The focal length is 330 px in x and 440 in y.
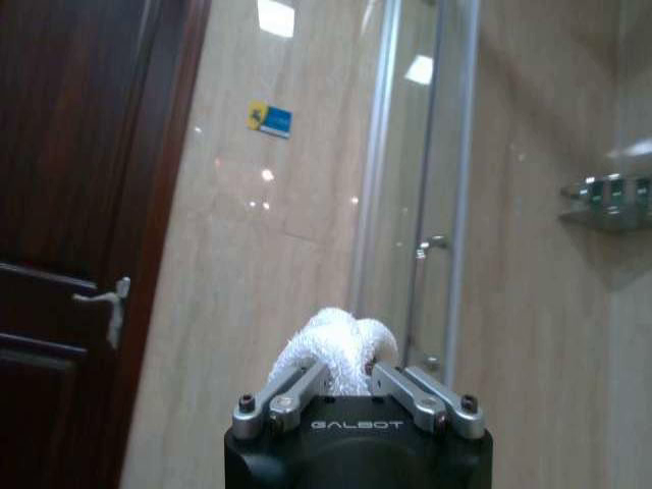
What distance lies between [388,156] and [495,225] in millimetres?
391

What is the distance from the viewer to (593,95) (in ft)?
3.860

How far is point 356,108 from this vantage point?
1033 mm

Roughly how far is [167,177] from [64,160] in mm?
348

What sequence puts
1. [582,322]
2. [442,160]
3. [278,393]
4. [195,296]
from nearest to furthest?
[278,393]
[442,160]
[195,296]
[582,322]

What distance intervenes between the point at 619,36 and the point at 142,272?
173.1 centimetres

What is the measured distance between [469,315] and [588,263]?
455 millimetres

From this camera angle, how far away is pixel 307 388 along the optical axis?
0.147 meters

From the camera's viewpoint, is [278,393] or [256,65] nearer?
[278,393]

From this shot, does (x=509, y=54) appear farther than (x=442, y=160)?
Yes

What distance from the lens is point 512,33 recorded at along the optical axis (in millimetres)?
1155

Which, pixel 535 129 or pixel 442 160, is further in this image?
pixel 535 129

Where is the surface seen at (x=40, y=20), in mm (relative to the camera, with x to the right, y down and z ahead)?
(-871, -515, 988)

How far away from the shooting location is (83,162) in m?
0.974

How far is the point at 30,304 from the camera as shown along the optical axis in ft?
3.015

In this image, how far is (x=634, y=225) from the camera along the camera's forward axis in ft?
3.420

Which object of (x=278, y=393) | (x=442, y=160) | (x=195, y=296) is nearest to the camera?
(x=278, y=393)

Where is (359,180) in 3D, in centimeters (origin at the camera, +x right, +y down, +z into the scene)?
(8.9, -15.8, 100.8)

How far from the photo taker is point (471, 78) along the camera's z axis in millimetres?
556

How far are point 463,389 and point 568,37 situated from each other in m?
1.026

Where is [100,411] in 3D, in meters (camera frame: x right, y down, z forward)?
(-0.647, 0.341, 0.920)

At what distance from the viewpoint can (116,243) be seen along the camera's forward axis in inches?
38.08

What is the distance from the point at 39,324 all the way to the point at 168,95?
0.616 meters
